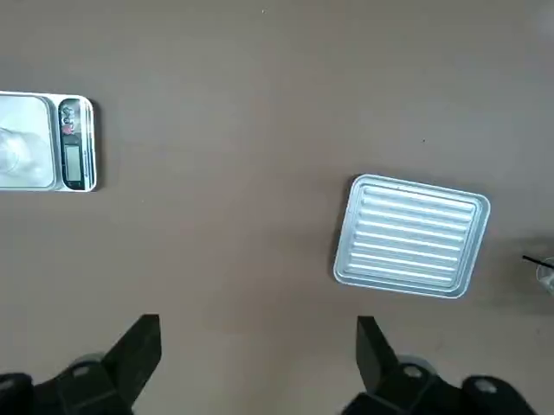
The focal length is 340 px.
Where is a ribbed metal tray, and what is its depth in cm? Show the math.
Location: (412, 235)
Edges: (402, 292), (421, 184)
Size in pixels = √((421 − 402)² + (292 − 184)²) = 110 px
Actual size ≈ 20.0 cm
Distance from the camera = focal length × actual size / size in pixels = 340 × 20.0 / 110 = 61.8 cm
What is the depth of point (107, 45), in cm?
50.9
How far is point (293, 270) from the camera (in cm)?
60.1
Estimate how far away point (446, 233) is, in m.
0.60
